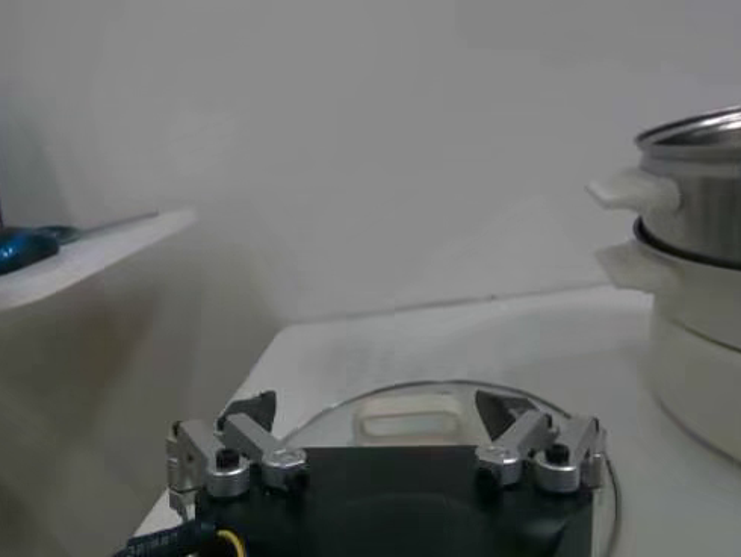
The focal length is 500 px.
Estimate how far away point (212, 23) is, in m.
0.664
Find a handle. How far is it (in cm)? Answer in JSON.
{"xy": [640, 192], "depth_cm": 33.7}
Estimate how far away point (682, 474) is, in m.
0.343
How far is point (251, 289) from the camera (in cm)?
77.8
